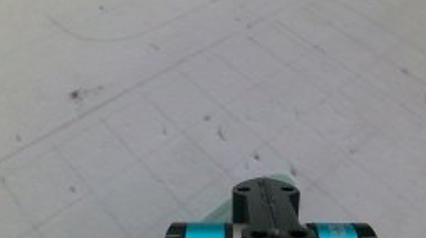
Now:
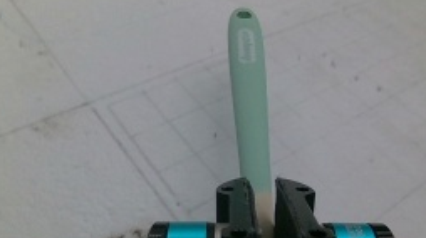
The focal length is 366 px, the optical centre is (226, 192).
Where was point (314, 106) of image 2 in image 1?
hidden
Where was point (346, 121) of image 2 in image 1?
out of view
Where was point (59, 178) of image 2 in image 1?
out of view
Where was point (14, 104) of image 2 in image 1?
out of view
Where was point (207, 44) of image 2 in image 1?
[13, 127]
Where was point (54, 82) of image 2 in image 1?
out of view
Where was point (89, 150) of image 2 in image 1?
out of view
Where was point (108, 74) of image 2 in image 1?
out of view
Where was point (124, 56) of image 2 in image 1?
out of view
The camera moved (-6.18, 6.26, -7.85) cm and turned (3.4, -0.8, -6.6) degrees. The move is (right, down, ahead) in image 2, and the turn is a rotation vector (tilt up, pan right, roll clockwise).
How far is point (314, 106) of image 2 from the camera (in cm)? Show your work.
In image 1: hidden, so can't triangulate
Depth by eye: about 19.3 cm
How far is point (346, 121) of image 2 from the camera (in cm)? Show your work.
In image 1: out of view, so can't triangulate
Depth by eye: about 19.0 cm
